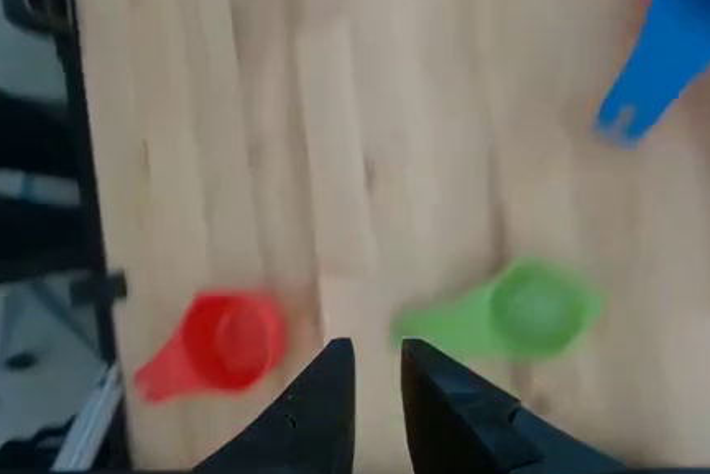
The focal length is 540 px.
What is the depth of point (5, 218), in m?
0.808
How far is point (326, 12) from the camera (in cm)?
39.7
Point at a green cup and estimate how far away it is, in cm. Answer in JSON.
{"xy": [521, 318], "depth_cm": 34.5}
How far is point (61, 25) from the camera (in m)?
0.443
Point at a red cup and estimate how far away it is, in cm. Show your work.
Position in the image: (225, 346)
Edge pixels: (202, 293), (215, 388)
Apparent size = sqrt((215 - 202)**2 + (388 - 293)**2) = 96 px
Real size ~ 7.0 cm
Distance from the camera = focal length * real size / apparent size = 540 * 7.0 / 96 = 39.4 cm
